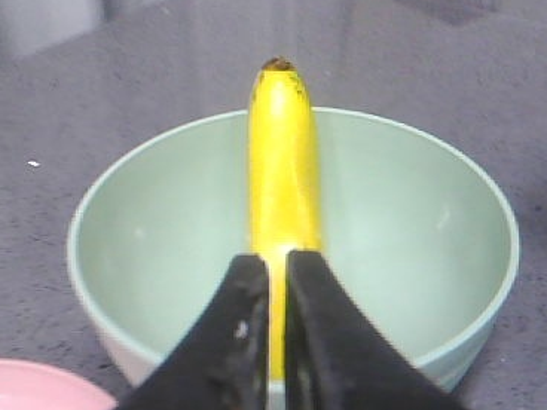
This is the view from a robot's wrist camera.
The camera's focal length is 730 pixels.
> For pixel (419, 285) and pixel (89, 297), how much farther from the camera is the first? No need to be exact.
8 centimetres.
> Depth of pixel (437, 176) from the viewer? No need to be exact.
36 centimetres.
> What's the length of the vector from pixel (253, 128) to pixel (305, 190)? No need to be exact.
5 centimetres.
